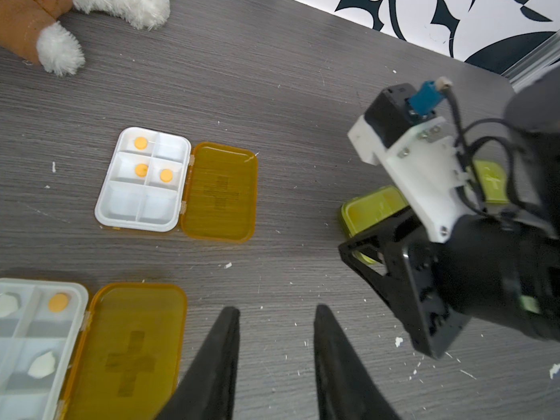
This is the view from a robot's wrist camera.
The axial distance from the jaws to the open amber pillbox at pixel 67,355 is 5 cm.
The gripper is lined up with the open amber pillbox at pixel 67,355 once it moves 14 cm left and 10 cm down.
